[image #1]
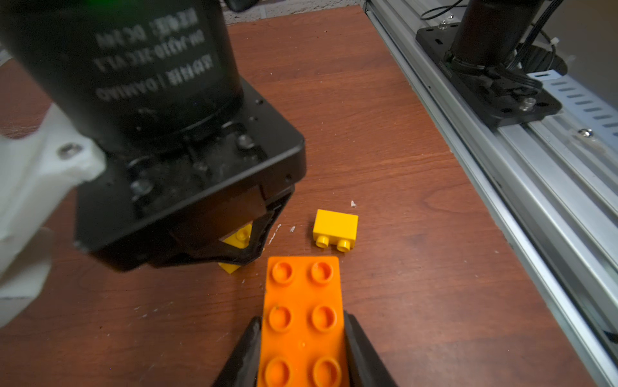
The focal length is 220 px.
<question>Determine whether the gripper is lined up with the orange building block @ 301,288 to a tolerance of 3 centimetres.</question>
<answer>Yes.</answer>
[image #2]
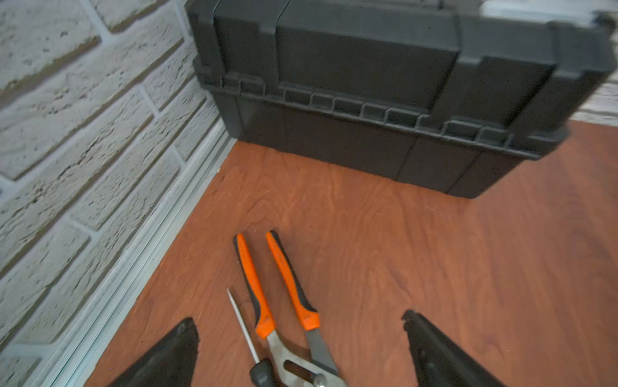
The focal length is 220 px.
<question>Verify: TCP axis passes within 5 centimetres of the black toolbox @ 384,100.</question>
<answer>No.</answer>
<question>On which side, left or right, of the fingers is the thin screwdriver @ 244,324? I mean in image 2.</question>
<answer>Left.</answer>
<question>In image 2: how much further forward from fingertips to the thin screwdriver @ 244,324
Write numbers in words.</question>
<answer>Nine centimetres.</answer>
